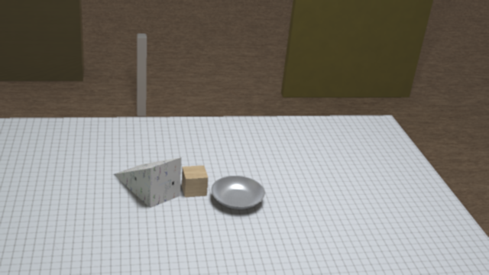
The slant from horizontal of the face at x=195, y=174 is 2 degrees.
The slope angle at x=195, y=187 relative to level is 90 degrees.
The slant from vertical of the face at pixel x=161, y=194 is 0 degrees.
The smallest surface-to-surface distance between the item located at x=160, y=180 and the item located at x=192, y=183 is 0.3 inches.
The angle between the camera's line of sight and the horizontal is 30 degrees.
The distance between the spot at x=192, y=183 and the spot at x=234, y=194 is 3.3 inches.
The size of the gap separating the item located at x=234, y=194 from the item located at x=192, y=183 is 0.3 inches.
